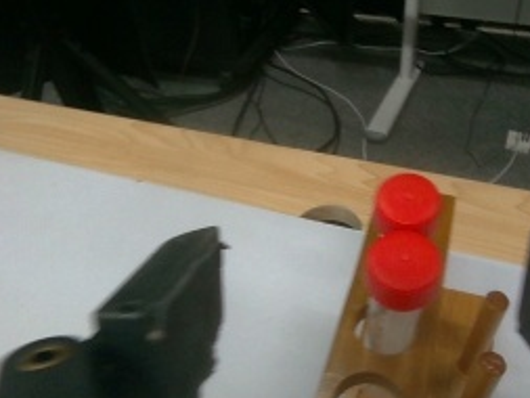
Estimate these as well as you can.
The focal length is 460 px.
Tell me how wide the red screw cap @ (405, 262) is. approximately 20 millimetres
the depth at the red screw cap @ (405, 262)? approximately 123 millimetres
